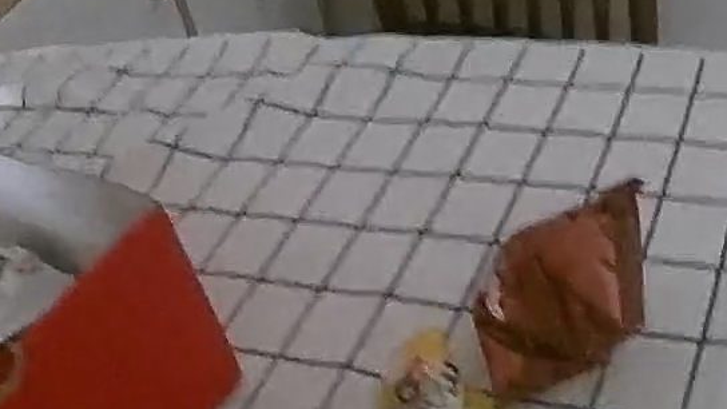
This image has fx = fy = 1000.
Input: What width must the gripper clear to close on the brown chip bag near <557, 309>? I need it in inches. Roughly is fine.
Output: 3 inches
